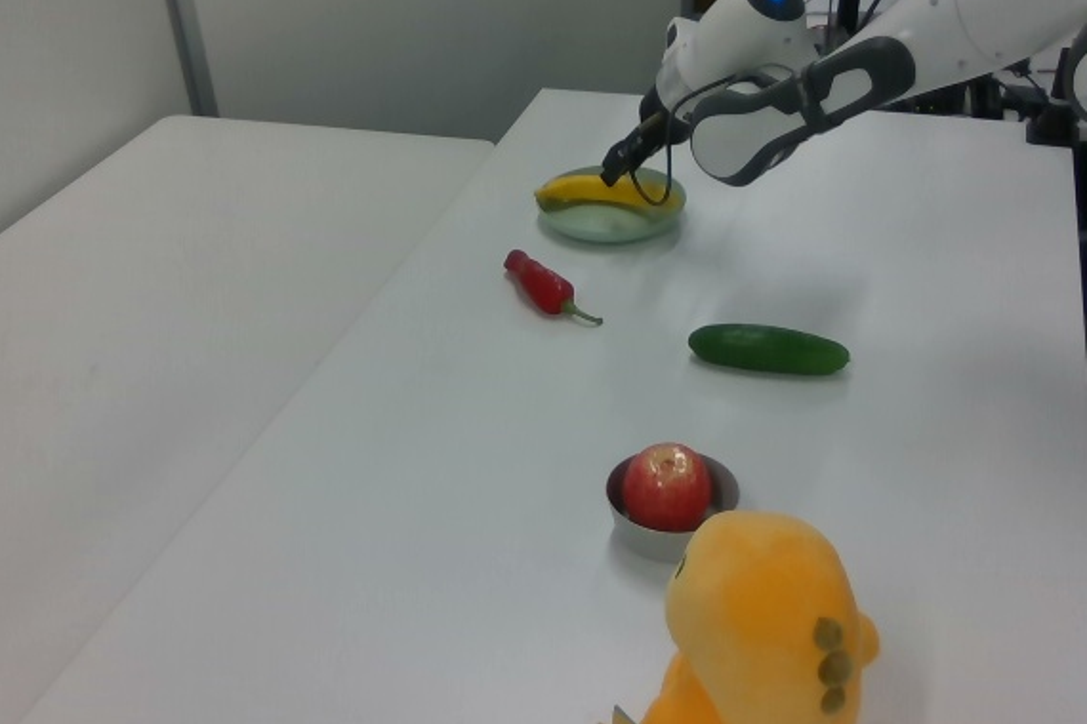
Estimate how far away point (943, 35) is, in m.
1.035
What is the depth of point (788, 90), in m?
1.131
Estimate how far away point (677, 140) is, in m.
1.393
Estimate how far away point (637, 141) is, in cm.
141.2
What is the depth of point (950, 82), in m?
1.072
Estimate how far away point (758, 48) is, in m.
1.223
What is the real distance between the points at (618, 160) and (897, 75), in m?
0.417
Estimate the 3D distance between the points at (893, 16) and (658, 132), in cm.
36.3
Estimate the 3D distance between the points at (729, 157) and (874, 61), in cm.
18.1
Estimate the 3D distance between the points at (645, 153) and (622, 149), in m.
0.044
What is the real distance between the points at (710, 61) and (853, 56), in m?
0.214
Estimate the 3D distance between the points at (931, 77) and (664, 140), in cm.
38.2
